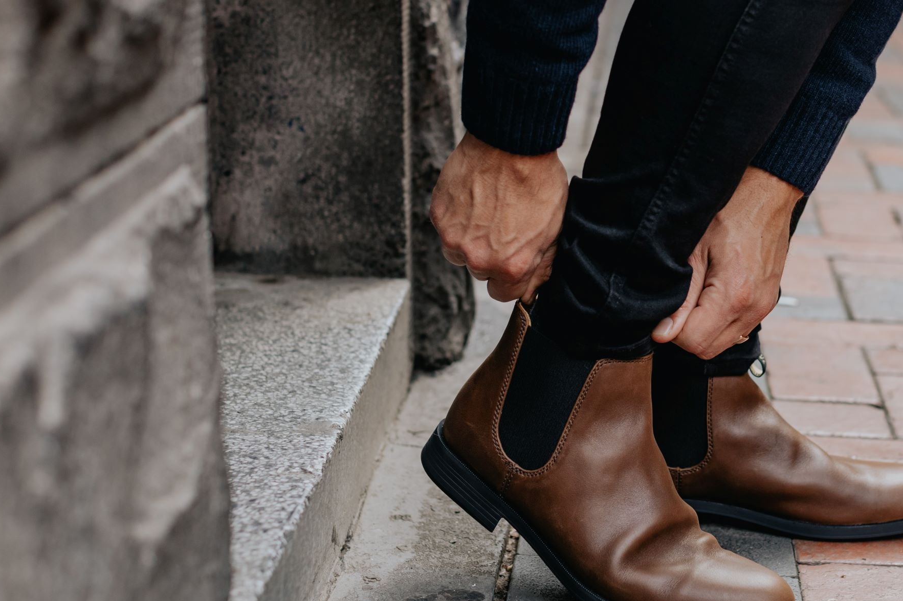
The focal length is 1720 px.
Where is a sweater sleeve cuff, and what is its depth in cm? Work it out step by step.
Pixel: (515, 109)
Edges: (461, 92), (567, 125)
Span in the image = √((567 - 461)² + (125 - 92)²) = 111 px
Actual span ≈ 7.3 cm
Depth = focal length × actual span / span in the image = 1720 × 7.3 / 111 = 113.1 cm
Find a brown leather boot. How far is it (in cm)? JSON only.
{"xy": [598, 497], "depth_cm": 122.1}
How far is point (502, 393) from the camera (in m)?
1.23
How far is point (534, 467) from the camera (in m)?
1.23
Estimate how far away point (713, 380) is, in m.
1.35
